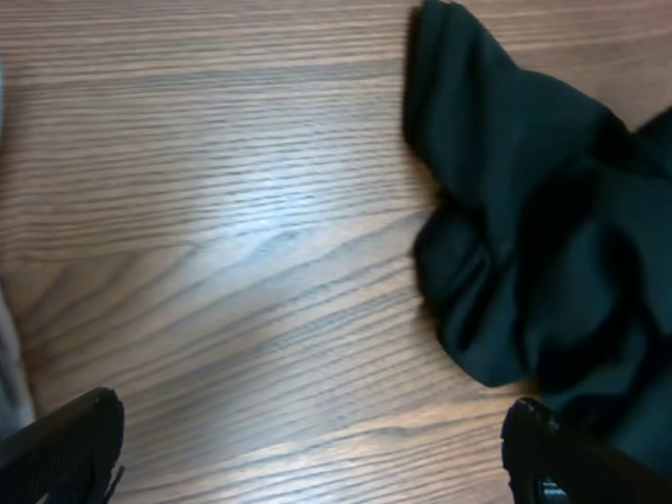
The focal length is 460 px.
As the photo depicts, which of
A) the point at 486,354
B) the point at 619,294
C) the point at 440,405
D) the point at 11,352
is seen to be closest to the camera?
the point at 11,352

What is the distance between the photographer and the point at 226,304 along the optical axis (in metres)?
0.25

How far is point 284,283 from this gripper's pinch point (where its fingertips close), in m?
0.16

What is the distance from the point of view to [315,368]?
26.1 cm

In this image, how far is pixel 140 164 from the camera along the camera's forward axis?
232 mm

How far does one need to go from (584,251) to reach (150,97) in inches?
9.06

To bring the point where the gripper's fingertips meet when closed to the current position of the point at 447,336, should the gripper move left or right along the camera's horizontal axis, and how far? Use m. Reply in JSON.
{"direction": "right", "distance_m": 0.066}

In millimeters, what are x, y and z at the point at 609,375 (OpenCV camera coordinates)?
(139, 63, 236)

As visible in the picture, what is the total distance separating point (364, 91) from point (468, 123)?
63 millimetres

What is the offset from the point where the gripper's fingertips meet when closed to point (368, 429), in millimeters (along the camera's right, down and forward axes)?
(24, 72, 177)

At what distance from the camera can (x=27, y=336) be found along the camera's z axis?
0.711 ft

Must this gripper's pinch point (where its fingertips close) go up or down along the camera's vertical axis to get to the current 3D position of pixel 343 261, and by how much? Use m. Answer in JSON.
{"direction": "up", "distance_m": 0.029}

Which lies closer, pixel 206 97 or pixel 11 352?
pixel 11 352

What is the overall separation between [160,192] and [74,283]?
0.06m

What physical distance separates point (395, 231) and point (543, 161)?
3.58 inches

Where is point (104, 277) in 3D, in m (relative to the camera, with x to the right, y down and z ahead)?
(-0.119, 0.013, 0.227)

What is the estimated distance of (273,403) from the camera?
25.4 cm

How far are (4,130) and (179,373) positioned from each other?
0.15m

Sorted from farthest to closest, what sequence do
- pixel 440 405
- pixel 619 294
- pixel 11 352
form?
pixel 440 405
pixel 619 294
pixel 11 352

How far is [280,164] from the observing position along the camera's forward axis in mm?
254

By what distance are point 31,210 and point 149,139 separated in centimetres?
6.7

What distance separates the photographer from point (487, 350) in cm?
25.6

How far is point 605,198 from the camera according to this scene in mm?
219

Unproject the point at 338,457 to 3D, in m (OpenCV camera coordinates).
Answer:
(0.001, 0.120, 0.266)

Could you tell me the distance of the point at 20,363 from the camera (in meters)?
0.21

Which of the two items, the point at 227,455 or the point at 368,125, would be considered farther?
the point at 368,125

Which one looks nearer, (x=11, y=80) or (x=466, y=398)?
(x=11, y=80)
